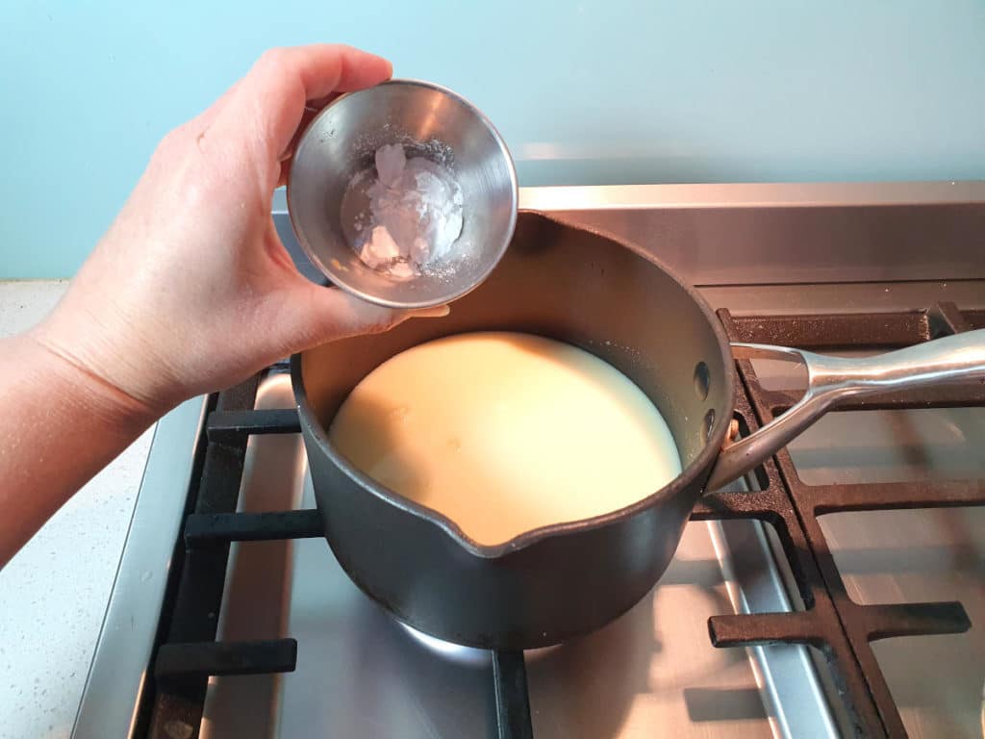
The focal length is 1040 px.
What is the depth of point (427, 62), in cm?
40.1
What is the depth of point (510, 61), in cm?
40.0
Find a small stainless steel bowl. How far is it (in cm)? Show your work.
Location: (423, 137)
Edges: (293, 157), (515, 216)
Size in pixels = √((515 − 293)² + (216 − 157)²) = 230 px
Physical size ≈ 6.9 cm
Depth = focal length × physical size / size in pixels = 1040 × 6.9 / 230 = 31.2 cm
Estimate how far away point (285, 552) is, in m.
0.350
